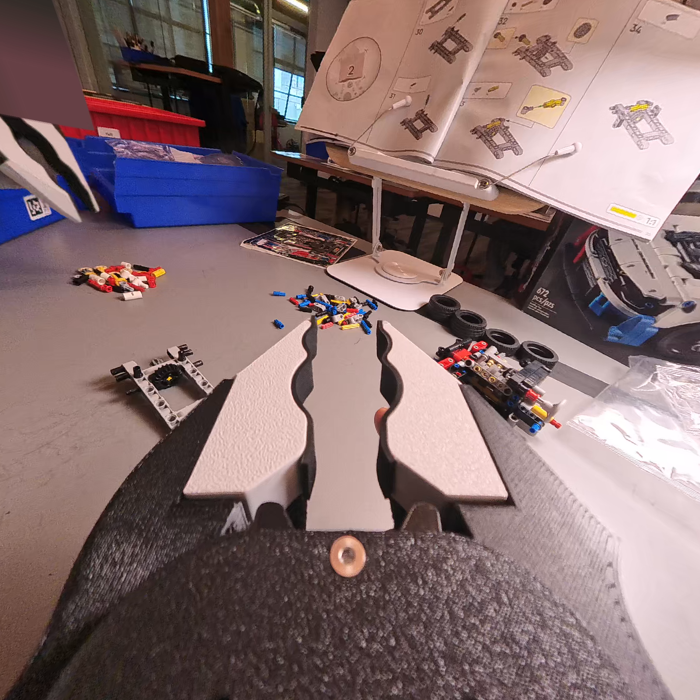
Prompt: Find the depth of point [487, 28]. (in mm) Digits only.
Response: 329

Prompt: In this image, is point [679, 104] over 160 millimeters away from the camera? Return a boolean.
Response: True

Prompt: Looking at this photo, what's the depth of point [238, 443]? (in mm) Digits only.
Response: 74

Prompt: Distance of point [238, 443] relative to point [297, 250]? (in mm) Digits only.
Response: 509

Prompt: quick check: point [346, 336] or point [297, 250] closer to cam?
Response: point [346, 336]

